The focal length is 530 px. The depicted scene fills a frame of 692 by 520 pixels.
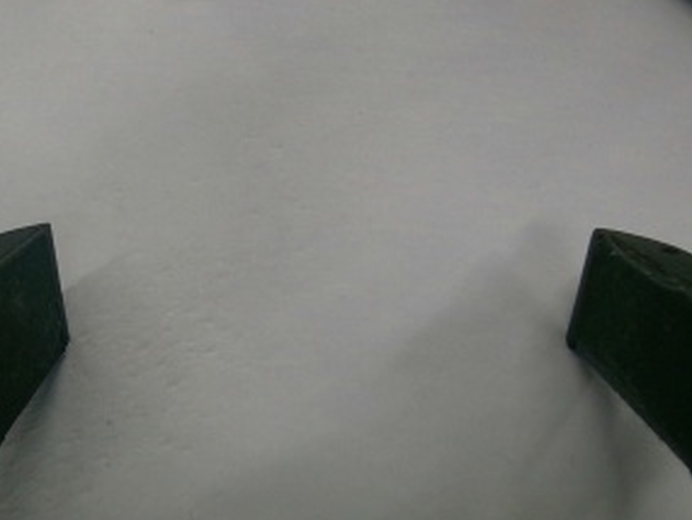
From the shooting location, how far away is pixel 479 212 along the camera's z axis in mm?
114

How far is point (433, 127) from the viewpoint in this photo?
122mm

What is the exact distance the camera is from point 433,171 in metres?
0.117

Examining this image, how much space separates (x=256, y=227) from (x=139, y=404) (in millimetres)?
40

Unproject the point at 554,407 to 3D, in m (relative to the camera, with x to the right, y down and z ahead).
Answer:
(0.037, 0.027, 0.100)

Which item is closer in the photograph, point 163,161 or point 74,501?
point 74,501

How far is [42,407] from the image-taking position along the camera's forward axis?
0.086 meters

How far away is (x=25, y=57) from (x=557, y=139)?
12.5 centimetres

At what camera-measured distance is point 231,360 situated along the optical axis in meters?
0.094

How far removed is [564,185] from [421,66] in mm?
43

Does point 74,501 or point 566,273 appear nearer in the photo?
point 74,501

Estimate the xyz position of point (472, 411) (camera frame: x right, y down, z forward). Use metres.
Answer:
(0.022, 0.027, 0.097)

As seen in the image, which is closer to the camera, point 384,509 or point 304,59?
point 384,509

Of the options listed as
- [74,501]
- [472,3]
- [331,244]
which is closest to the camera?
[74,501]

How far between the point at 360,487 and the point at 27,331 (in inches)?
2.30

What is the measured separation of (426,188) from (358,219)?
17 millimetres

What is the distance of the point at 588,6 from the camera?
0.144 metres

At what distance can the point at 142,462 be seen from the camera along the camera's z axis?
0.085 metres

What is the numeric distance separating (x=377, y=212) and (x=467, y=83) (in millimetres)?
43

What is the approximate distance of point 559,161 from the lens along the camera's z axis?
12.3 centimetres

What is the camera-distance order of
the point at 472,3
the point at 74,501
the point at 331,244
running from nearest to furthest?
1. the point at 74,501
2. the point at 331,244
3. the point at 472,3

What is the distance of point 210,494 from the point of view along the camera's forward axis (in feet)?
0.278

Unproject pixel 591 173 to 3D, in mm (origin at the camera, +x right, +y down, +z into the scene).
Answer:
(54, -19, 123)
